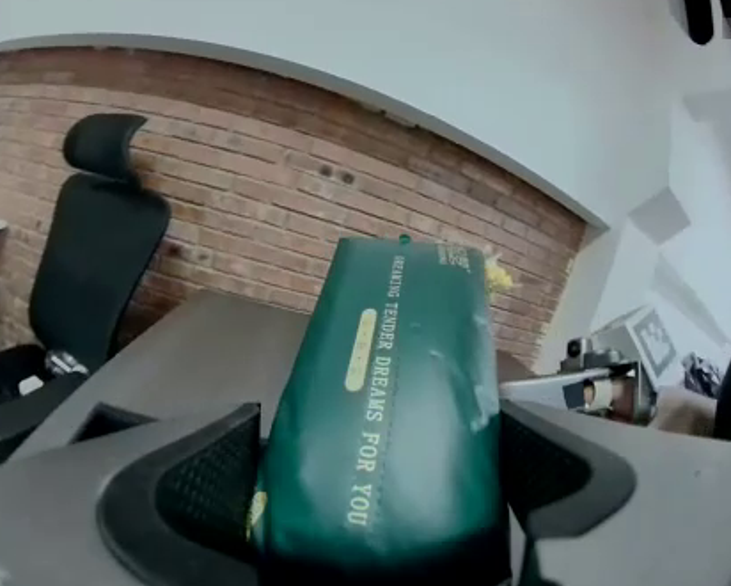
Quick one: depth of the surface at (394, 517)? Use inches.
Its depth is about 2.4in.
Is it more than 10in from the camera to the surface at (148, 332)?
Yes.
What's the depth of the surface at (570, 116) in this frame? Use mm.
Looks like 686mm.
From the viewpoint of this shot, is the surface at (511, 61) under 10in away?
No.
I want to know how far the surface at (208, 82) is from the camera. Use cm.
Close to 59.4cm.
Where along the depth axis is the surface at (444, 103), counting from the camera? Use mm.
Maybe 624mm.
